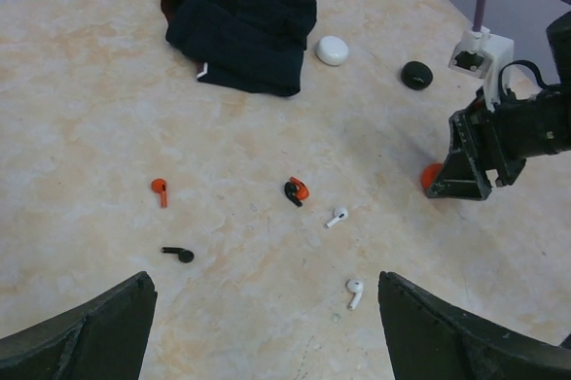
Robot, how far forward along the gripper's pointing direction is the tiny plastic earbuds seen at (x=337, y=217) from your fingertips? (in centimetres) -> About 21.0 cm, forward only.
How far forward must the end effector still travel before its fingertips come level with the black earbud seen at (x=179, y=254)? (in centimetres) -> The black earbud seen at (x=179, y=254) is 14.1 cm ahead.
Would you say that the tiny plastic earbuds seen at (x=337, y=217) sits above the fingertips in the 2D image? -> Yes.
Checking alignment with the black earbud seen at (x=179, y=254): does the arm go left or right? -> The answer is left.
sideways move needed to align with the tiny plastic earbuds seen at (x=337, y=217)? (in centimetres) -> It comes to 7.9 cm right.
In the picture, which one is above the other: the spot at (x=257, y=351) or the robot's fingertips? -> In the picture, the robot's fingertips are above the spot at (x=257, y=351).
